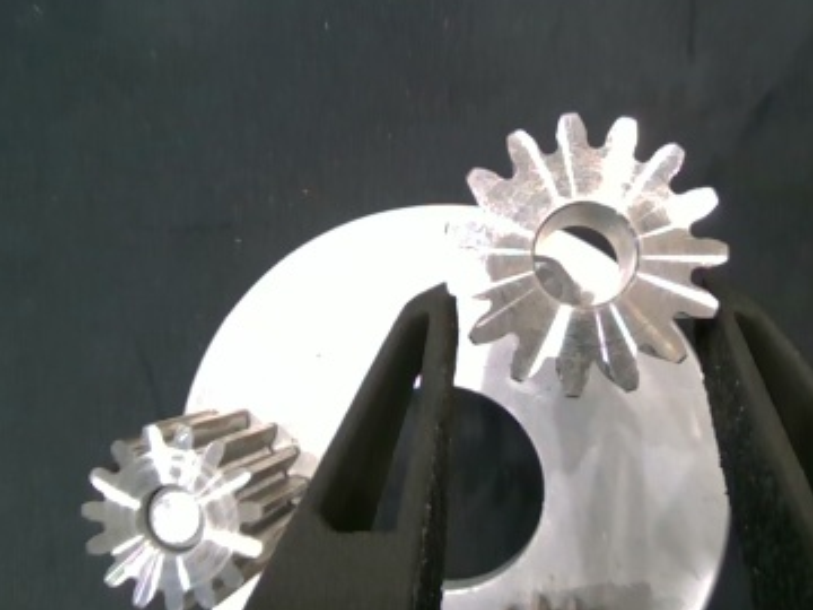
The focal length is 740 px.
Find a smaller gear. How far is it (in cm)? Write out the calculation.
Pixel: (204, 489)
Edge pixels: (134, 604), (232, 413)
Apparent size = √((232 − 134)² + (604 − 413)²) = 215 px
Actual size ≈ 4.7 cm
Depth = focal length × actual size ÷ apparent size = 740 × 4.7 ÷ 215 = 16.2 cm
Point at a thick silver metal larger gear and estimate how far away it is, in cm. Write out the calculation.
Pixel: (579, 324)
Edge pixels: (577, 395), (603, 143)
Apparent size = √((603 − 577)² + (395 − 143)²) = 253 px
Actual size ≈ 3.7 cm
Depth = focal length × actual size ÷ apparent size = 740 × 3.7 ÷ 253 = 10.8 cm
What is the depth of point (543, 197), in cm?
10.4
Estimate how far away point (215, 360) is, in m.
0.186
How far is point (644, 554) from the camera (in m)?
0.171
